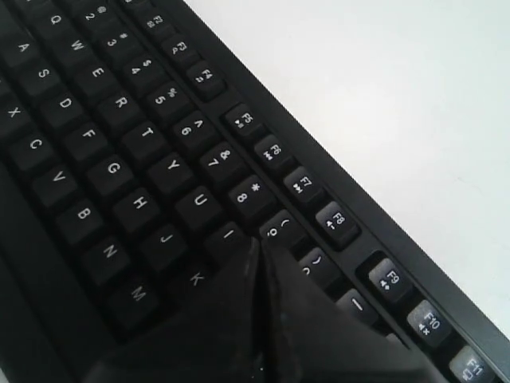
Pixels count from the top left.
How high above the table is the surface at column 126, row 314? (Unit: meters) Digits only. 0.022
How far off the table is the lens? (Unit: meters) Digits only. 0.173
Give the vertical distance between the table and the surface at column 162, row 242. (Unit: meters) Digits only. 0.023
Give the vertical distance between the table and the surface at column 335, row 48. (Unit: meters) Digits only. 0.000
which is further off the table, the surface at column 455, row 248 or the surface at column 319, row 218 surface at column 319, row 218
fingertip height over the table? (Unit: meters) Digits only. 0.049
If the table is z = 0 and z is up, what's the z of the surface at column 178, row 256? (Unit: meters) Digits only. 0.023
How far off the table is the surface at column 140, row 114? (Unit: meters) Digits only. 0.023
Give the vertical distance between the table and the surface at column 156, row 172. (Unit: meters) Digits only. 0.024
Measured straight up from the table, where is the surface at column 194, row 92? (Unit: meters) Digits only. 0.022
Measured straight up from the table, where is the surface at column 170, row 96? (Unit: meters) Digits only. 0.025
